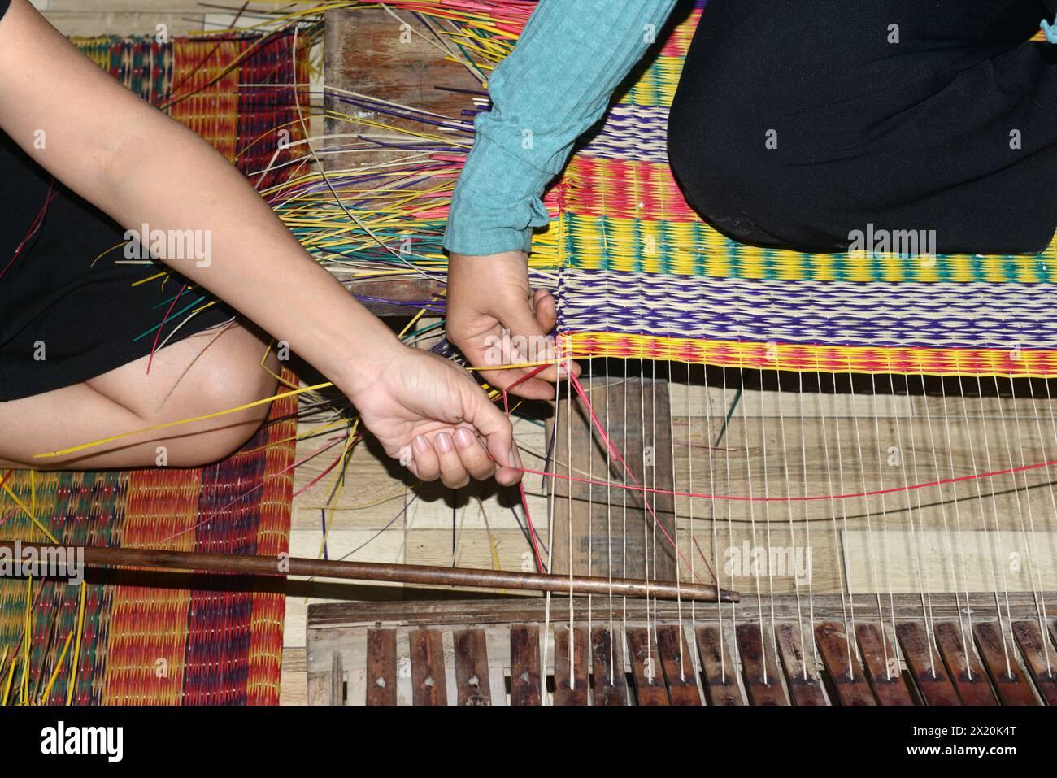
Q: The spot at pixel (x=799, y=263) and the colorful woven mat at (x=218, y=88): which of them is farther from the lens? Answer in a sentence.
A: Between the spot at pixel (x=799, y=263) and the colorful woven mat at (x=218, y=88), the object deeper in the scene is the colorful woven mat at (x=218, y=88).
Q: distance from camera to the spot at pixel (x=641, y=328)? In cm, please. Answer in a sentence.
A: Measured from the camera, the spot at pixel (x=641, y=328) is 79.6cm away.
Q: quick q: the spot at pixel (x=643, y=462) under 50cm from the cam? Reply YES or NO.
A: NO.
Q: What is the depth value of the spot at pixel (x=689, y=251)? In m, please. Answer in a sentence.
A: From where the picture was taken, the spot at pixel (x=689, y=251) is about 0.821m away.
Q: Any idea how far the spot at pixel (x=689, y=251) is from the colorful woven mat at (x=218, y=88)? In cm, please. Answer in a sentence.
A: The direct distance between the spot at pixel (x=689, y=251) and the colorful woven mat at (x=218, y=88) works out to 38.7cm.
